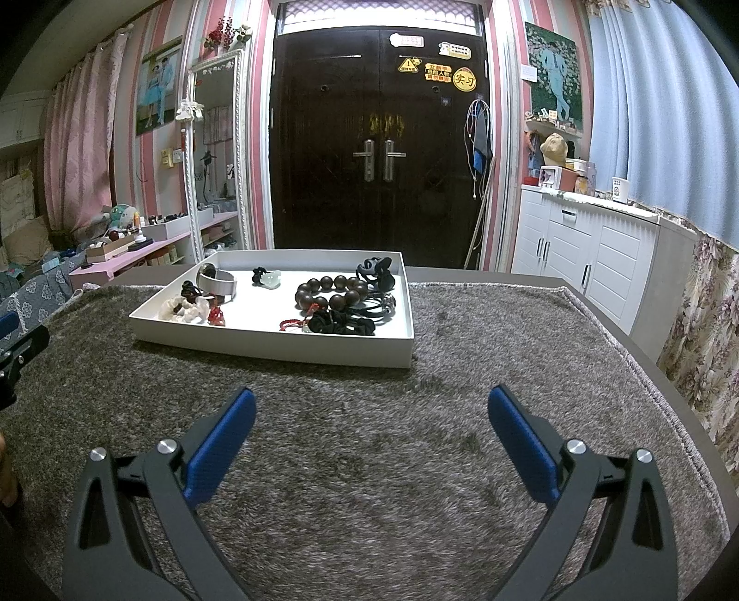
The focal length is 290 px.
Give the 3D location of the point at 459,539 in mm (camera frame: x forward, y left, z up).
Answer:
(113, -50, -132)

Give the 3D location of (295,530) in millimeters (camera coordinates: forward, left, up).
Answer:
(119, 42, -128)

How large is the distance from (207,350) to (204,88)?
6.105 feet

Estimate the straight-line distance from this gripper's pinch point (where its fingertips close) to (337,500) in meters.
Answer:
0.09

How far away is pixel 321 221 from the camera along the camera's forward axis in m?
1.85

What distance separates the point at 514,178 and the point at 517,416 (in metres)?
1.68

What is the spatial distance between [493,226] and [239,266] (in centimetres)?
165.1

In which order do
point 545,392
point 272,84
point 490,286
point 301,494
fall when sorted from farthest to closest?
point 272,84 > point 490,286 > point 545,392 > point 301,494

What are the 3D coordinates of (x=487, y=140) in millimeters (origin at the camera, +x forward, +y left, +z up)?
(1513, -765, 1059)

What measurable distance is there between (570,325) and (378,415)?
0.29m

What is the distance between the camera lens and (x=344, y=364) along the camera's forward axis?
258 millimetres

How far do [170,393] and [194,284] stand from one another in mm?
246

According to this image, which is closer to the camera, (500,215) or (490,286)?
(490,286)

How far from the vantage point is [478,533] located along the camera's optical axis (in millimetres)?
115

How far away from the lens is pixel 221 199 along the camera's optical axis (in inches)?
66.64

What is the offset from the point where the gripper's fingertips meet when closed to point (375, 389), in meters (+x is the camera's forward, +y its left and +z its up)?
(0.101, -0.004, -0.035)

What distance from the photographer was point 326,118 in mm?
1529

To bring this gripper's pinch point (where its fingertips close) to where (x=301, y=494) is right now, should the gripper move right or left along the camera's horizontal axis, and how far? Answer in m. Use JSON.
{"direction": "left", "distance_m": 0.043}

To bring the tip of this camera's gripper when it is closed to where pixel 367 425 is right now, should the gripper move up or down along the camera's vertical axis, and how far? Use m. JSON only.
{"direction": "down", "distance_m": 0.053}

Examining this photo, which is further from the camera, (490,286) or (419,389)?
(490,286)

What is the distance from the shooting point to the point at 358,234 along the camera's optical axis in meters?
1.88

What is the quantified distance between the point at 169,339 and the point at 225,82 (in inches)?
69.18

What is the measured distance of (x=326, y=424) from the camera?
19.6cm

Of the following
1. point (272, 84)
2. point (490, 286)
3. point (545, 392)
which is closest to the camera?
point (545, 392)

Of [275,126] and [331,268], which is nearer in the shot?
[331,268]

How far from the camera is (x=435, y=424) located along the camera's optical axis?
0.642 ft

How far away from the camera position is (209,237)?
187.4 centimetres
